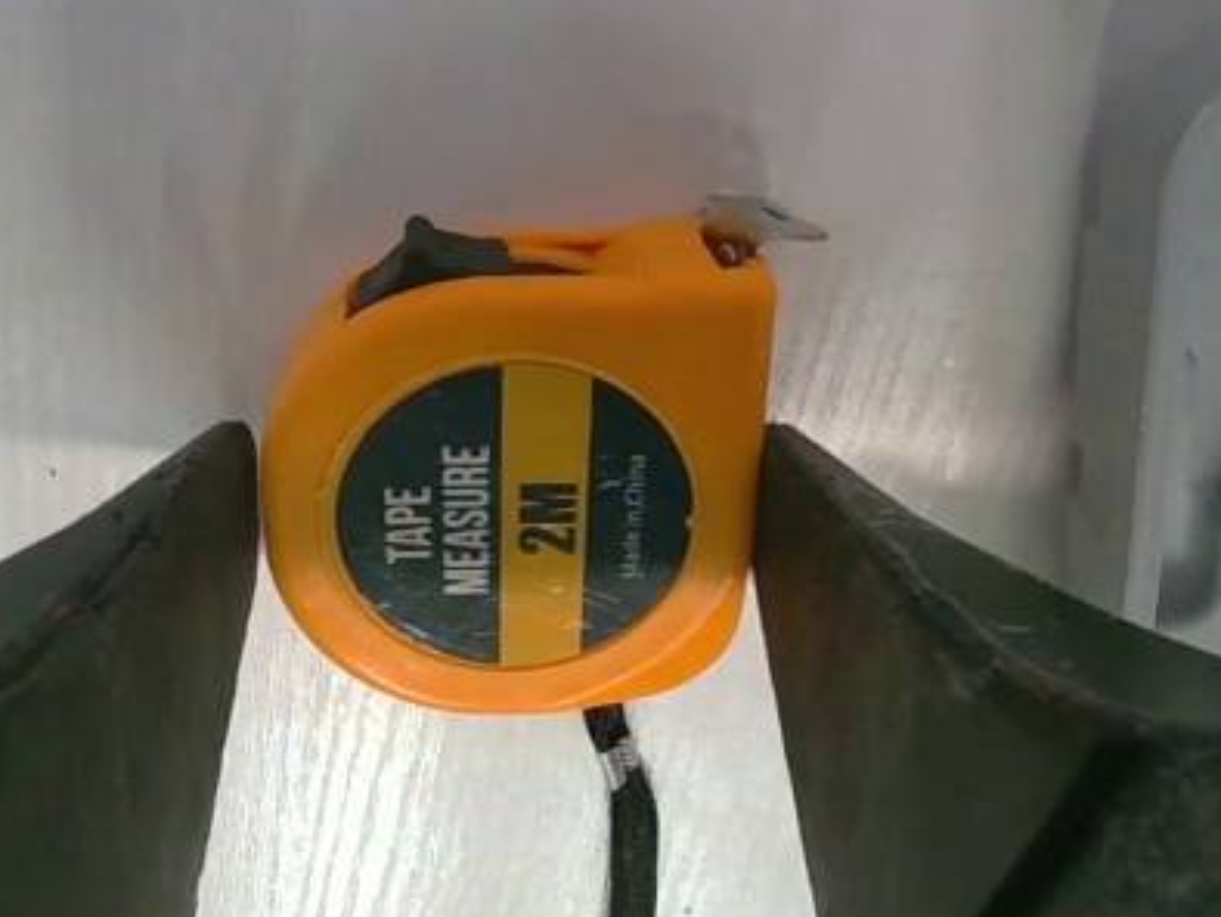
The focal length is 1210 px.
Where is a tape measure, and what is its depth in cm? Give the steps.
Position in the image: (512, 460)
Endpoints: (464, 706), (567, 234)
Span in the image = sqrt((567 - 464)^2 + (706 - 234)^2) = 483 px
Actual span: about 5.6 cm
Depth = focal length * actual span / span in the image = 1210 * 5.6 / 483 = 14.0 cm
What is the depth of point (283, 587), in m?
0.135
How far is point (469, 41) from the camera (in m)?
0.134
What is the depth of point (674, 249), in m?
0.134
